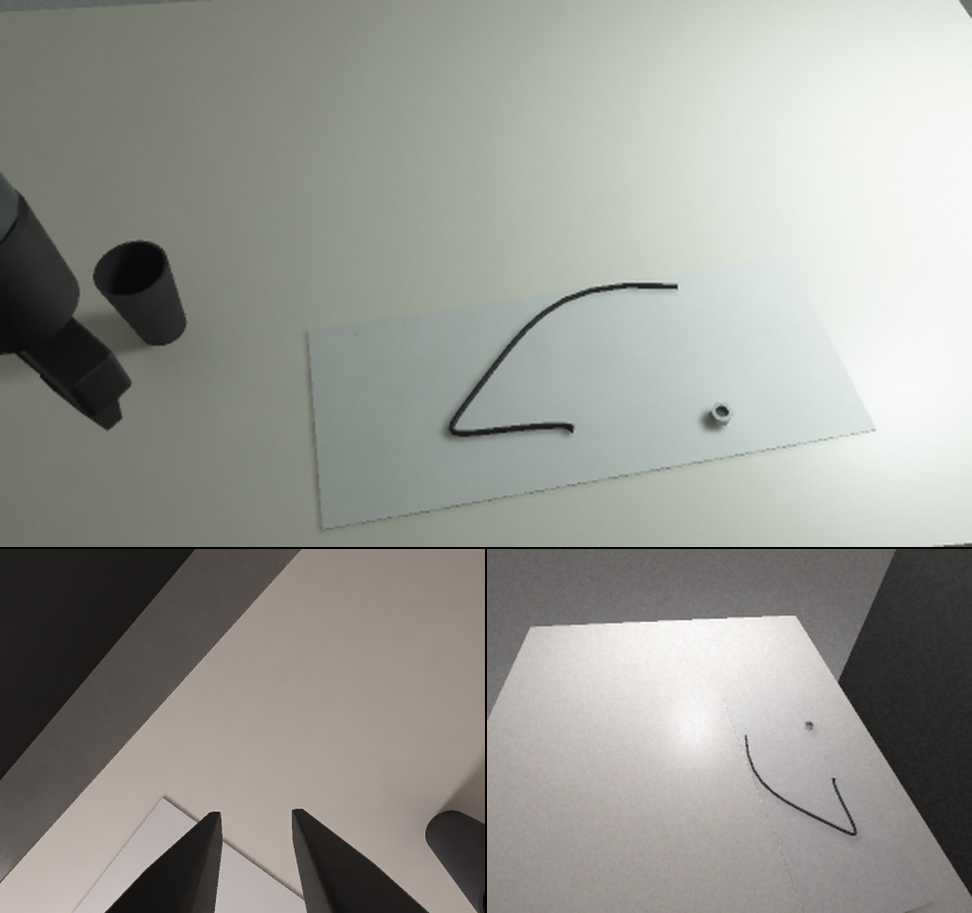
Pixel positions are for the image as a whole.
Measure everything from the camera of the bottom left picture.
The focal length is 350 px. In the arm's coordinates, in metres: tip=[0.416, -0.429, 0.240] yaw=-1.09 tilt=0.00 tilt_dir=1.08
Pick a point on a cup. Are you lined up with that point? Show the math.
Cup: pixel (460, 852)
Spot straight below the gripper: (253, 722)
Gap right in the picture ≈ 0.165 m
Gap up in the picture ≈ -0.104 m
Picture right, in the arm's axes = (cos(yaw), sin(yaw)) = (cos(-1.09), sin(-1.09)) = (0.462, -0.887)
Picture up, in the arm's axes = (-sin(yaw), cos(yaw)) = (0.887, 0.462)
Move = gap right * picture right + gap up * picture up = 0.165 * (0.462, -0.887) + (-0.104) * (0.887, 0.462) = (-0.016, -0.194) m
Goal = tip + move = (0.416, -0.429) + (-0.016, -0.194) = (0.400, -0.623) m
Distance to move = sqrt((-0.016)^2 + (-0.194)^2) = 0.195 m
Lined up (within 0.02 m)? 0.195 >= 0.02, so no
